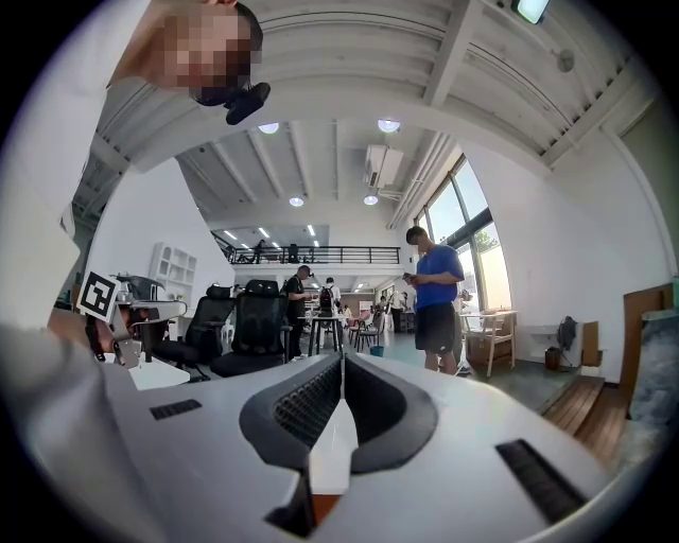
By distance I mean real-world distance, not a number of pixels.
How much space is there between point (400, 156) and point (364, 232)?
3245 millimetres

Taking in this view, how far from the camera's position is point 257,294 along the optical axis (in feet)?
4.925

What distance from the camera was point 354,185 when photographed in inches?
228.77

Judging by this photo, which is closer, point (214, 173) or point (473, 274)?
point (473, 274)

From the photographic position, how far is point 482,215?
2.654 metres

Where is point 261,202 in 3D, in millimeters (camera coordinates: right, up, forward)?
(-3572, 3137, 6199)

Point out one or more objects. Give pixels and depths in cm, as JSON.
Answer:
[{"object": "person", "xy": [433, 297], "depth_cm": 120.7}]

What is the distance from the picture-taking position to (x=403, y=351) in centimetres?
291.1

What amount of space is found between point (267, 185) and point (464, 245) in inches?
274.17

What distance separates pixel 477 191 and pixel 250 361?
4.786 m

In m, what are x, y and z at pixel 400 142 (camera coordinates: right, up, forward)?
(1.713, 3.937, 3.849)

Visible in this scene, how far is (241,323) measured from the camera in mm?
1363

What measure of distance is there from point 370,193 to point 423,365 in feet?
19.491

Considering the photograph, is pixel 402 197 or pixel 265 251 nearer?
pixel 402 197

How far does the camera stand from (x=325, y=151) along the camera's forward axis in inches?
176.85

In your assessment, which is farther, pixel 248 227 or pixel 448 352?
pixel 248 227

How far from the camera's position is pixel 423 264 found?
4.552ft

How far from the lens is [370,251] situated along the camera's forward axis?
6.520 meters
